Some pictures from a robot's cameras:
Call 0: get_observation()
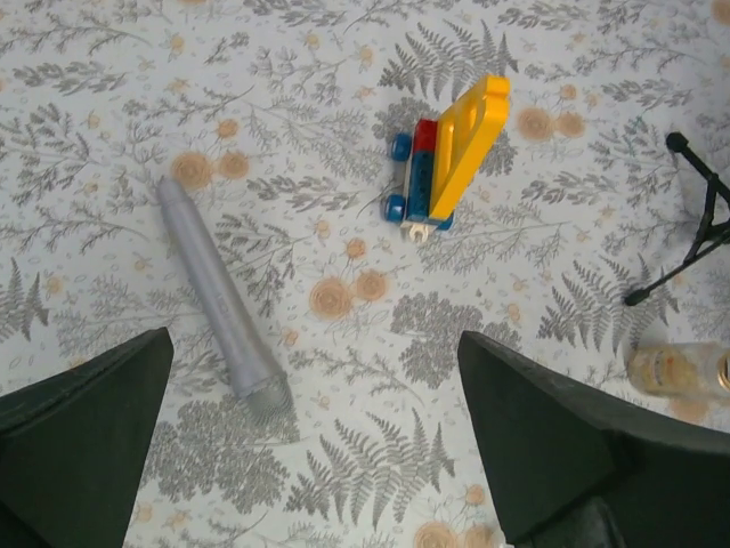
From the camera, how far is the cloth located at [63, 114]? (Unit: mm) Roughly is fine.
448 millimetres.
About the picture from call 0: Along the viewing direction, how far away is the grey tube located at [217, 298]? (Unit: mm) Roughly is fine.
409 millimetres.
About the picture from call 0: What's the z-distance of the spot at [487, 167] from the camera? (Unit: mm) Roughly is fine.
517 millimetres.
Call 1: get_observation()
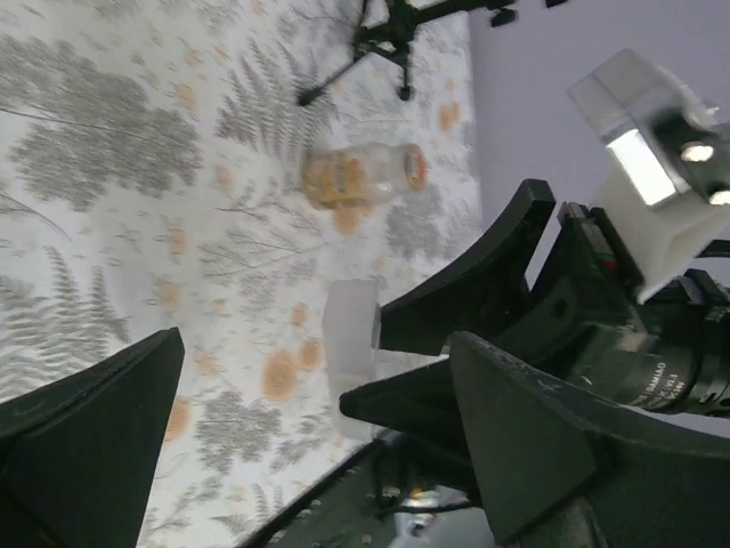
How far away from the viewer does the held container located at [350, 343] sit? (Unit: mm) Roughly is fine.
217 millimetres.
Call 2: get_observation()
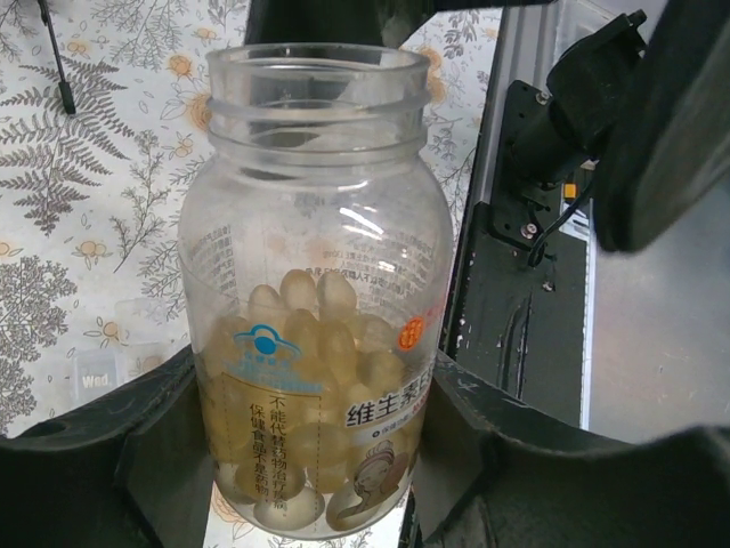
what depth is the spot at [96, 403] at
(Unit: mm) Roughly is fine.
85 millimetres.
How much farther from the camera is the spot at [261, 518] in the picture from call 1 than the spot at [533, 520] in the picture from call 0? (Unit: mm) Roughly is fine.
273 millimetres.
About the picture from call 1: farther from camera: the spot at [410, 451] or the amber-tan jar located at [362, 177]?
The spot at [410, 451].
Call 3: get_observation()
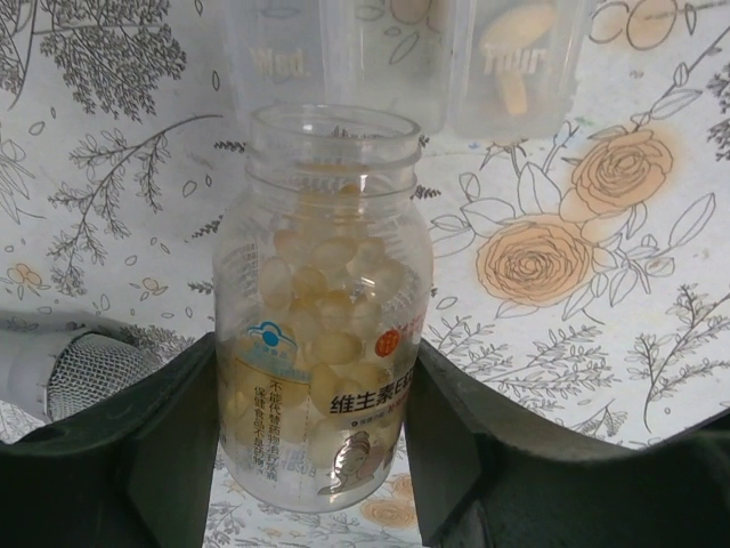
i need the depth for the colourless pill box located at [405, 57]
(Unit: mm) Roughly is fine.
142 millimetres.
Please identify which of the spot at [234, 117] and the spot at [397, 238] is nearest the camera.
The spot at [397, 238].
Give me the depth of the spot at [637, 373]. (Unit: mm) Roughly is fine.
212 millimetres.
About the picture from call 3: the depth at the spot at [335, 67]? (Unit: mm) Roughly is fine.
146 millimetres.
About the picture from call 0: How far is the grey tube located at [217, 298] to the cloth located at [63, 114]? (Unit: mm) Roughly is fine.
244 millimetres.
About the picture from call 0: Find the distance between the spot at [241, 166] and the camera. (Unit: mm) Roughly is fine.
470 millimetres.
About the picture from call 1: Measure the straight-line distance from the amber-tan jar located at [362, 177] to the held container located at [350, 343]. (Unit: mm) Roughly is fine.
206 millimetres.
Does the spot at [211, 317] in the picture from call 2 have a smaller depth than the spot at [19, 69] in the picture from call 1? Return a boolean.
True
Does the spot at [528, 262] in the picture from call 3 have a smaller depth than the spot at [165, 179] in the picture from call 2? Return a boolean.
True
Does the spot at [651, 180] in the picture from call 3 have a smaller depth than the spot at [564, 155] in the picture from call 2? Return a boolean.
True
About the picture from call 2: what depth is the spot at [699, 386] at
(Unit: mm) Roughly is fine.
484 millimetres.
